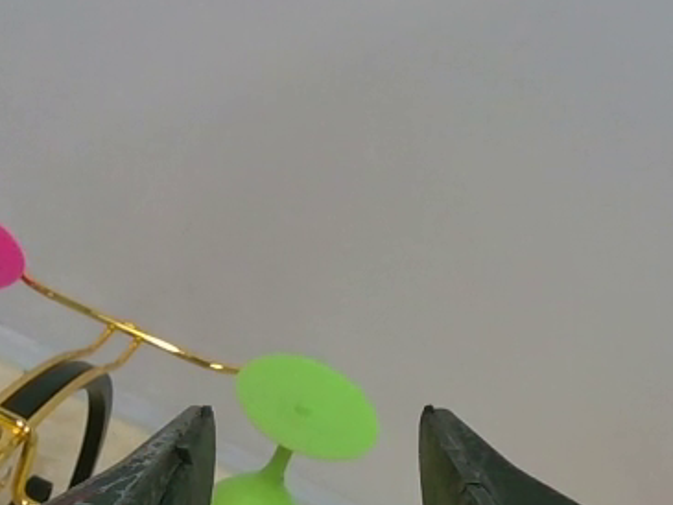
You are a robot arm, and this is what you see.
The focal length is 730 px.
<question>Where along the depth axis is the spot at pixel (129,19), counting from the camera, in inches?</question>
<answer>20.1in</answer>
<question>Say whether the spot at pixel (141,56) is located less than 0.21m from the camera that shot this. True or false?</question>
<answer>False</answer>
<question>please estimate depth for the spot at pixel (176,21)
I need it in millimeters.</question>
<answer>503mm</answer>
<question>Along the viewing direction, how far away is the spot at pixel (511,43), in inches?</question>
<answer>17.8in</answer>
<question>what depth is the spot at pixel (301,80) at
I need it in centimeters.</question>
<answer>49.7cm</answer>
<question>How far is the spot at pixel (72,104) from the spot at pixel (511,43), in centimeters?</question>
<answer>32.0cm</answer>
